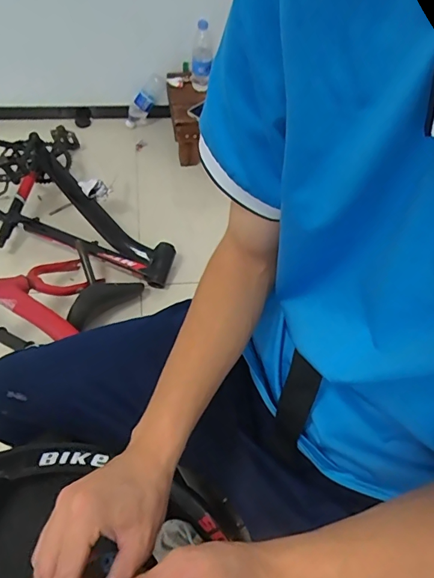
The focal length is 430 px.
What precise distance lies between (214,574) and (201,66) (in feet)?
4.648

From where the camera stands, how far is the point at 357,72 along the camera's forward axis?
242 millimetres

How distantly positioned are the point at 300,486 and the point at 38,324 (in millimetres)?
743

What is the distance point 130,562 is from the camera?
32.5 centimetres

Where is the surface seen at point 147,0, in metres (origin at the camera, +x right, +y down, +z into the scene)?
(-0.224, -0.929, 1.400)

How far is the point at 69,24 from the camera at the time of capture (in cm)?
130.0

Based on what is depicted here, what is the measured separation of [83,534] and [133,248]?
0.990m

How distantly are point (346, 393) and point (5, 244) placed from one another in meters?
1.076

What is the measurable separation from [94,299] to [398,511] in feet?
2.887

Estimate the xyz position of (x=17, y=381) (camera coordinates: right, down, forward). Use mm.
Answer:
(-250, 115, 543)

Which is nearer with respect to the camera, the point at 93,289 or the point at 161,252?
the point at 93,289

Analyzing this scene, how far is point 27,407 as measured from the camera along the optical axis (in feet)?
1.726

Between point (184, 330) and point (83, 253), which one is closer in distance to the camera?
point (184, 330)

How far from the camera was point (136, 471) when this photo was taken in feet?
1.140

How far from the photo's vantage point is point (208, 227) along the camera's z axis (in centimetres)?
137.4

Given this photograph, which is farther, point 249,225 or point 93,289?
point 93,289

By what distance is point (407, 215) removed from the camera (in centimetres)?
26.4

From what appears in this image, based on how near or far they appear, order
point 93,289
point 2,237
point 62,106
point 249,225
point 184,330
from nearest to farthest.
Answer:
point 249,225, point 184,330, point 93,289, point 2,237, point 62,106

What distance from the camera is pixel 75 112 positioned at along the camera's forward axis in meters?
1.603

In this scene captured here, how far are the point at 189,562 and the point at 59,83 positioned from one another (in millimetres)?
1571

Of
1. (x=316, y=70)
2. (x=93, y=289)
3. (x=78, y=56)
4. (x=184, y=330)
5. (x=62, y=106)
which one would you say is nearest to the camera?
(x=316, y=70)

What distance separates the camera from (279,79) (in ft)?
0.857

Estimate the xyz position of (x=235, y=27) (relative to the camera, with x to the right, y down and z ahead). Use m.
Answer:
(0.012, -0.169, 0.280)
